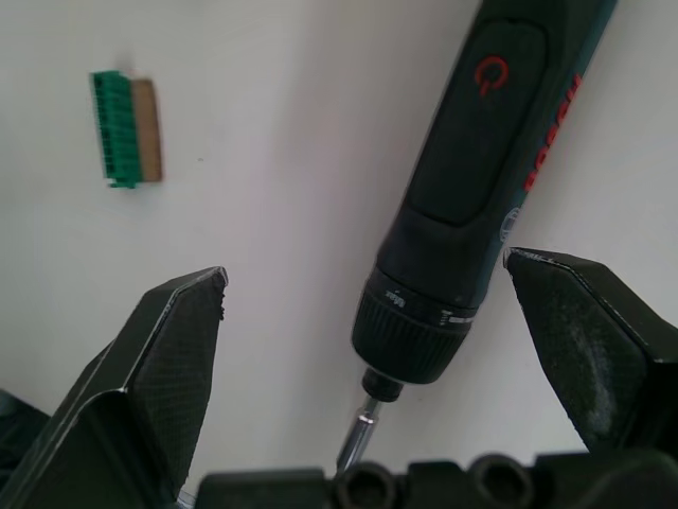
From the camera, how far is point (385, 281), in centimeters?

12.8 centimeters

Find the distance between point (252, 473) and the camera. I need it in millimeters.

53 millimeters

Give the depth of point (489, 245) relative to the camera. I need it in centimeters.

11.9 centimeters

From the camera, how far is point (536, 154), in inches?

4.4 inches

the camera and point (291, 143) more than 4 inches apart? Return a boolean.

true

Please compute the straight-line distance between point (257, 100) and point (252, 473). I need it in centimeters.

14.9 centimeters

